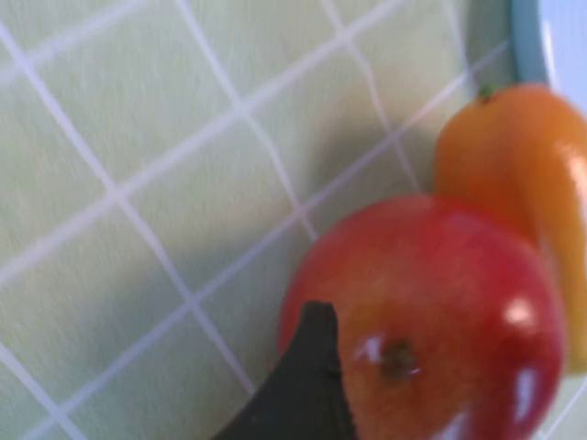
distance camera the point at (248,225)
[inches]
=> Estimated at 7 in.
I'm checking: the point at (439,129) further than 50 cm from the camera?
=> nope
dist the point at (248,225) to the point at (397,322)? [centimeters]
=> My estimate is 7 cm.
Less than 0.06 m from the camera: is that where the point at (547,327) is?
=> nope
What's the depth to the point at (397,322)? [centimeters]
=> Around 14 cm.
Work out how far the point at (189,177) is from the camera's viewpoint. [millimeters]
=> Around 173 mm.
